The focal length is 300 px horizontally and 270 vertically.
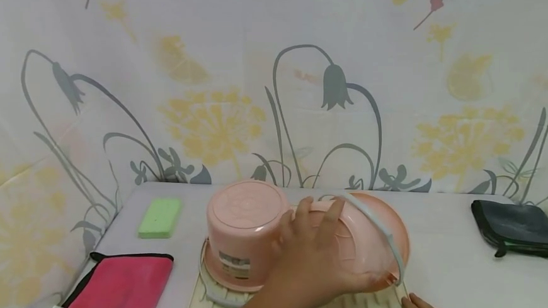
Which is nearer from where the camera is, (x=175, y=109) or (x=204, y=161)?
(x=175, y=109)

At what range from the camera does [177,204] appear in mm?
745

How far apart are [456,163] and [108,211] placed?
0.817 metres

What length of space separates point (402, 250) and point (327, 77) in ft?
1.231

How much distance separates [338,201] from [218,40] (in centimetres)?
38.7

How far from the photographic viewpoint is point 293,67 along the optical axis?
0.589 metres

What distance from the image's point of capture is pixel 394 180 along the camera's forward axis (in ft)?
2.602

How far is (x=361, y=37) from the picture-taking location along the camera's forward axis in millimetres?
543

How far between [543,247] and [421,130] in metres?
0.355

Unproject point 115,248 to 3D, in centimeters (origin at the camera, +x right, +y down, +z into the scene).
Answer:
(-33.1, 21.8, 66.8)

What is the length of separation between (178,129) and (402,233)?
519 mm

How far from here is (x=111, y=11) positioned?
1.764 feet

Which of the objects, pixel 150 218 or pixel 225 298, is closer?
pixel 225 298

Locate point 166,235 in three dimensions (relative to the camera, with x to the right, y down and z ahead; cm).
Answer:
(-23.4, 19.8, 69.3)

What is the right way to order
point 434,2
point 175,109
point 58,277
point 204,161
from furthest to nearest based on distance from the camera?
point 204,161 → point 175,109 → point 58,277 → point 434,2

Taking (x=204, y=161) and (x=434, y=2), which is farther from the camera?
(x=204, y=161)

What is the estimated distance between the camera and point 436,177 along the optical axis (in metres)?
0.769

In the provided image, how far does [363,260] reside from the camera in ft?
1.413

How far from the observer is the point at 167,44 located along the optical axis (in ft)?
1.861

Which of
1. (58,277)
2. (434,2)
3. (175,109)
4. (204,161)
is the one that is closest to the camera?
(434,2)

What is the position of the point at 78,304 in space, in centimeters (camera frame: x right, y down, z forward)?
(-32.5, 27.7, 54.1)

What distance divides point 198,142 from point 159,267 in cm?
29.8

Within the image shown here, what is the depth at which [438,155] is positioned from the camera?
0.716 meters
